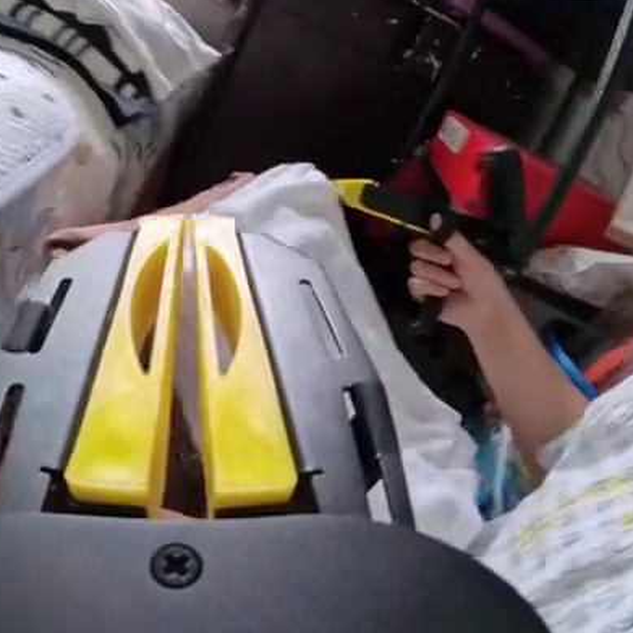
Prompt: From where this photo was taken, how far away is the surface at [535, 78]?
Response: 5.5 feet

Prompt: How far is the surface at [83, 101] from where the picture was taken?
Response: 1.8 feet

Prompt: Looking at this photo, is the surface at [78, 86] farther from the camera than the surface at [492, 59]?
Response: nope

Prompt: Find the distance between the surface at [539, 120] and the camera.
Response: 5.7 feet

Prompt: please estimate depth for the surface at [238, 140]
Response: 5.5 feet

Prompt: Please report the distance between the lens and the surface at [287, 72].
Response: 5.0 feet

